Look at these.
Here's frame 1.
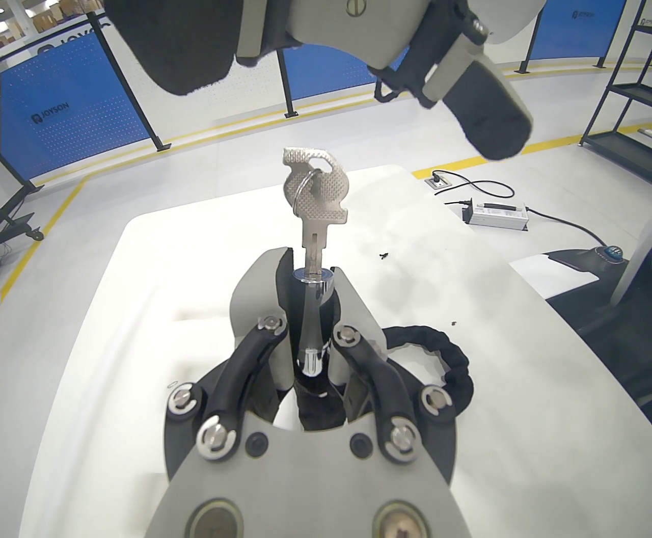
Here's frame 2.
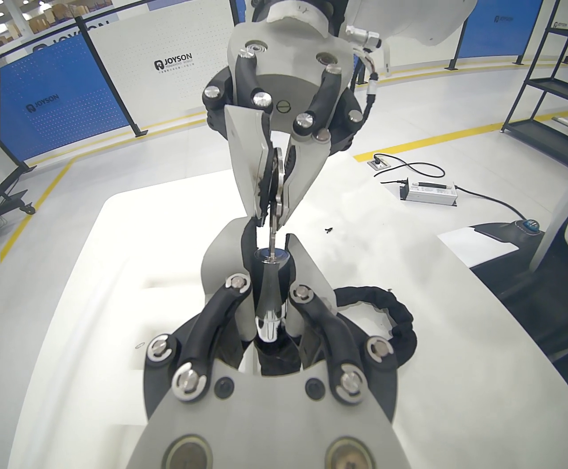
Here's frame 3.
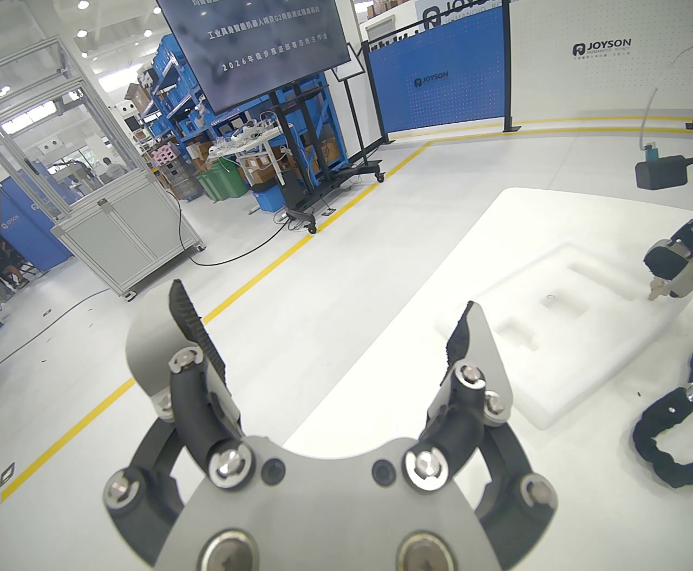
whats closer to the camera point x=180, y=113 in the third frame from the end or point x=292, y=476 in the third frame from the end point x=292, y=476 in the third frame from the end
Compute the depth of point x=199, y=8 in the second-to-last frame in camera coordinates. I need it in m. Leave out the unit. 1.82
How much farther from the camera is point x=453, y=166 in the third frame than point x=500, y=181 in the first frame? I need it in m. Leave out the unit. 0.95
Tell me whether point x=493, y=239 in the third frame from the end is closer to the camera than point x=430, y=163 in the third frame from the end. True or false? True
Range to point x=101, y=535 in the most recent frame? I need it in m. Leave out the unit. 0.91
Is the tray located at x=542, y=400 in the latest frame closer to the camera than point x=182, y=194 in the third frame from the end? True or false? True
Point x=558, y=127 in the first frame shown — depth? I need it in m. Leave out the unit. 1.66
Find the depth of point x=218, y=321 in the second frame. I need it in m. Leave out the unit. 0.08
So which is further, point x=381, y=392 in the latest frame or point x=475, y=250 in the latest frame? point x=475, y=250 in the latest frame
